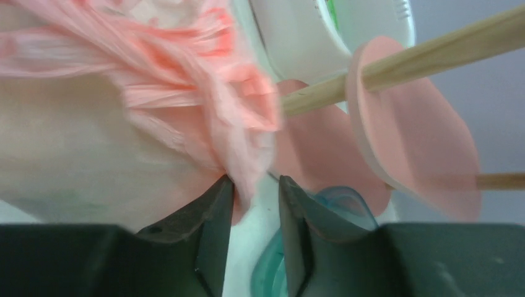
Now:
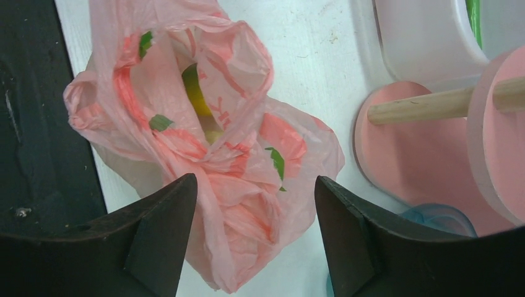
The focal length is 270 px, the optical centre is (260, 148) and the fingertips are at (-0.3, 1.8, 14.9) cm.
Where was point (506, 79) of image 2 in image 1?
[368, 63]
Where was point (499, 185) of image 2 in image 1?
[379, 154]
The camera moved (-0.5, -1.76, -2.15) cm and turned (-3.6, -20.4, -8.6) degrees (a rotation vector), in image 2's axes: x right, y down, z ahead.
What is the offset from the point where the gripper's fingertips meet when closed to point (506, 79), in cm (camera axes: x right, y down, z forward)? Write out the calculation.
In image 1: (368, 63)
Lens distortion: small
Corrected for the turn = (368, 63) rotated by (3.6, 20.4, 8.6) degrees = (528, 49)
Disparity in y = 49 - 79 = -30 px
Pixels from centre = 49 - 148 = -99 px
Depth = (focal length × move down - pixels from centre × move ahead) / disparity = (270 × (-1.76) - (-99) × (-2.15)) / (-30) = (-475.2 - 212.85) / (-30) = -688.05 / (-30) = 22.9 cm
Right of the camera ≈ 21.2 cm
Down from the camera ≈ -5.9 cm
Offset = (right, down, depth) - fingertips = (21.2, -5.9, 22.9) - (-0.3, 1.8, 14.9) = (21.5, -7.7, 8.0) cm
Between the fingers? no
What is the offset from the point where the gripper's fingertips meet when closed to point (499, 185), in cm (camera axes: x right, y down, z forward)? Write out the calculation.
In image 1: (379, 154)
Lens distortion: small, but the parallax is too slight for a reliable depth
Depth ≈ 23.8 cm
Right of the camera ≈ 21.4 cm
Down from the camera ≈ 3.3 cm
Offset = (right, down, depth) - fingertips = (21.4, 3.3, 23.8) - (-0.3, 1.8, 14.9) = (21.7, 1.5, 8.9) cm
Between the fingers? no
